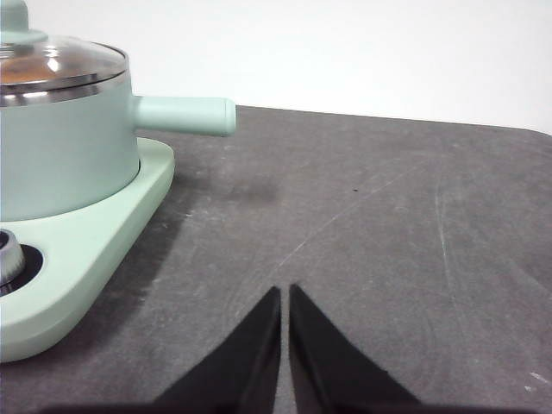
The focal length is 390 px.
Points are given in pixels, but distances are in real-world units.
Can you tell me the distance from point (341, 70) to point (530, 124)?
1.163 feet

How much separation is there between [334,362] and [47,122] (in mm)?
245

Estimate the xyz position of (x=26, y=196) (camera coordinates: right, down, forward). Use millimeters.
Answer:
(-171, -6, 261)

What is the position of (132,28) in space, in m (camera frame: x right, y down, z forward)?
(-0.252, -0.297, 0.654)

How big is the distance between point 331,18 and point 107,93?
47.0cm

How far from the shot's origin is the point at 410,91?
0.68m

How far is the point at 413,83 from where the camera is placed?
674mm

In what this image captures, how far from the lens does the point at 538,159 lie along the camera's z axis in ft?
1.89

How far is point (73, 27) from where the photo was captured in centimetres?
65.8

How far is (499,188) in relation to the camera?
48.5 cm

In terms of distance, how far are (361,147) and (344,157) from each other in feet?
0.17

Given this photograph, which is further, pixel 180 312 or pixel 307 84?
pixel 307 84

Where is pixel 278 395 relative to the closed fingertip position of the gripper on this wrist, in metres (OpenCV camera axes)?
(-0.004, 0.083, 0.107)

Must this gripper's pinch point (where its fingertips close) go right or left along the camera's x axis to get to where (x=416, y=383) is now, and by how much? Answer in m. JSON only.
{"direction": "right", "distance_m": 0.082}

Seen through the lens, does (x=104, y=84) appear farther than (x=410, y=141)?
No

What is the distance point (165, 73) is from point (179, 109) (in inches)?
16.75

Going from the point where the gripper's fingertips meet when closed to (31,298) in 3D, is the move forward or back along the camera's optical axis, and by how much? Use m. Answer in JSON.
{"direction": "forward", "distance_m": 0.086}

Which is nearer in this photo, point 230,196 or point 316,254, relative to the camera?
point 316,254

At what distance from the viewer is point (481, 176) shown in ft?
1.68

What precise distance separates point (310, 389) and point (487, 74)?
71.8cm

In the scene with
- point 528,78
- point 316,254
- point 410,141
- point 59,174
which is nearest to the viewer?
point 59,174

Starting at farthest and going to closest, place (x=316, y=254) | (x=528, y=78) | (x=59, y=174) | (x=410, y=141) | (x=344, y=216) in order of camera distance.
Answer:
(x=528, y=78)
(x=410, y=141)
(x=344, y=216)
(x=316, y=254)
(x=59, y=174)

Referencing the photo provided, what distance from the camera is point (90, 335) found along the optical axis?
257 mm

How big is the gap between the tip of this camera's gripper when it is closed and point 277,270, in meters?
0.20

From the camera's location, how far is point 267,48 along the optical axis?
65.9 centimetres

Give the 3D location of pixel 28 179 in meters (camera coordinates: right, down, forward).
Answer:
(-0.166, -0.017, 0.256)

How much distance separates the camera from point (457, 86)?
67.3cm
